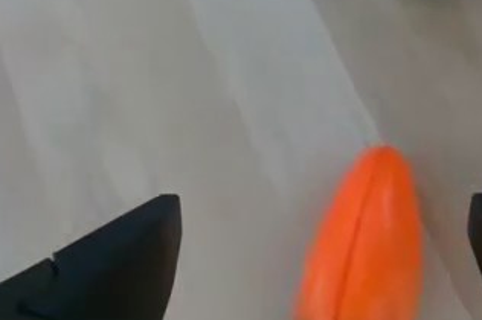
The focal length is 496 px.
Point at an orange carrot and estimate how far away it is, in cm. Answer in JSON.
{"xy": [360, 265], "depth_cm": 15.3}
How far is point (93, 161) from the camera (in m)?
0.218
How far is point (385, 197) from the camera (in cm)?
15.9
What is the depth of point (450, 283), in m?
0.174
